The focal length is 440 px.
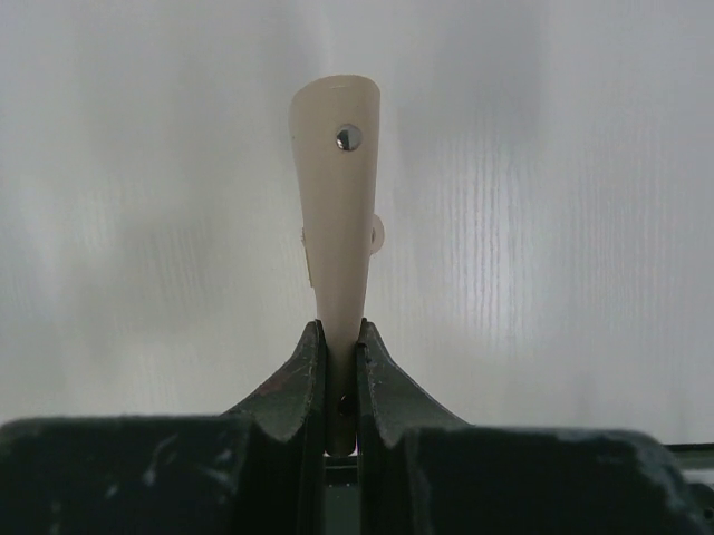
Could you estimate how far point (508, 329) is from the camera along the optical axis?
0.27m

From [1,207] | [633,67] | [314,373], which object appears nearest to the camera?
[314,373]

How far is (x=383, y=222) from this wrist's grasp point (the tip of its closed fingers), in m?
0.12

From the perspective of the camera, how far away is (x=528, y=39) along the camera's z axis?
9.23 inches

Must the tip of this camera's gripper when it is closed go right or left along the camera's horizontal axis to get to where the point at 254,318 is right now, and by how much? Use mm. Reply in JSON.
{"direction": "left", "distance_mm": 61}

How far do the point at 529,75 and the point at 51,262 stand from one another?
30.9cm

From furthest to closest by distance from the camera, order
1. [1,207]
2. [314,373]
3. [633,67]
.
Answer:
[1,207], [633,67], [314,373]

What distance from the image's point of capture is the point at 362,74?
9.55 inches

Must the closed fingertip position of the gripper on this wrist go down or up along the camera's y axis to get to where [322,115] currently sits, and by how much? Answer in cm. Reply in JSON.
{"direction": "up", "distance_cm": 5.6}

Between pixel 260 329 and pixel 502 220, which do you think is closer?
pixel 502 220

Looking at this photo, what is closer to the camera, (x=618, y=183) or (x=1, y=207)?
(x=618, y=183)

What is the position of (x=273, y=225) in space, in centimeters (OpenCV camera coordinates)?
(-5.0, -2.7, 26.3)

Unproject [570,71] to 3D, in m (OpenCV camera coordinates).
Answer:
(0.117, -0.109, 0.236)

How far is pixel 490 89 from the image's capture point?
24.0 cm

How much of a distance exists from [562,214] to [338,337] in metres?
0.19

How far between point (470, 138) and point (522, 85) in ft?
0.13

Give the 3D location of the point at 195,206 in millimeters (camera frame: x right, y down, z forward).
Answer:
(-97, -39, 263)

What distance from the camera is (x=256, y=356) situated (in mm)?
281

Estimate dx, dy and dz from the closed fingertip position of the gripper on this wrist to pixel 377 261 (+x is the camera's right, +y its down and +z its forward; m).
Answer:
(0.016, -0.026, 0.114)

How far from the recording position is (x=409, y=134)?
248 millimetres

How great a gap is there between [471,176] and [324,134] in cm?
16.6

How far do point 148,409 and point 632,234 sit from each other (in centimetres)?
32.5

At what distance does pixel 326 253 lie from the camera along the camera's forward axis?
113 millimetres

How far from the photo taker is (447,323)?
0.27 meters

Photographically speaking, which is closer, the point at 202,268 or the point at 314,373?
the point at 314,373

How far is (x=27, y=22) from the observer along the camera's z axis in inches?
9.72

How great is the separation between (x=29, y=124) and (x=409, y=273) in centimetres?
24.5
